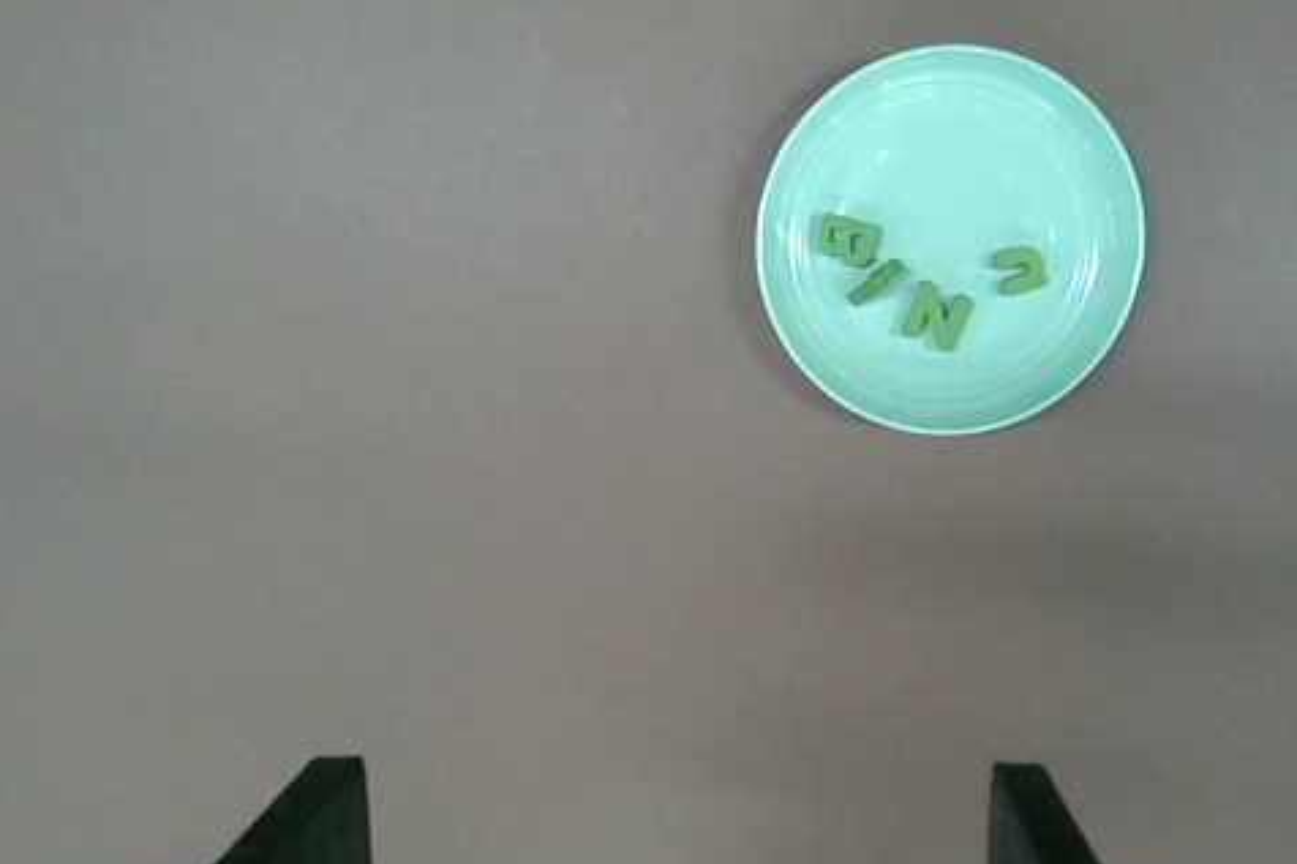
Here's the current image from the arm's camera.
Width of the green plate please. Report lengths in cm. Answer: 19.9 cm
